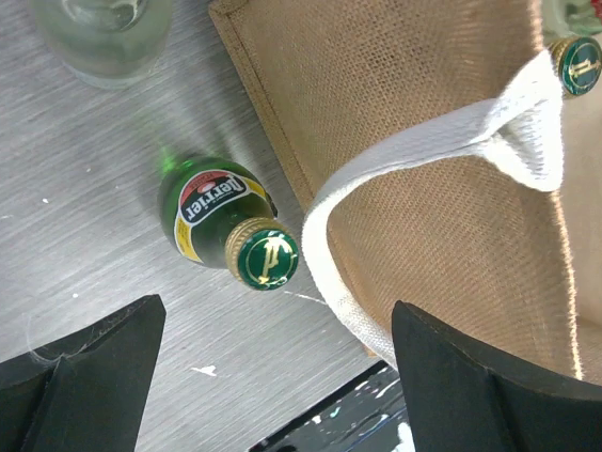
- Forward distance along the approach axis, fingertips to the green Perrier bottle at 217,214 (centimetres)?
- The along-axis distance from the fingertips to the green Perrier bottle at 217,214 works out to 5.7cm.
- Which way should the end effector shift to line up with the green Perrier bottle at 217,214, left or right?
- To line up with the green Perrier bottle at 217,214, the gripper must shift left.
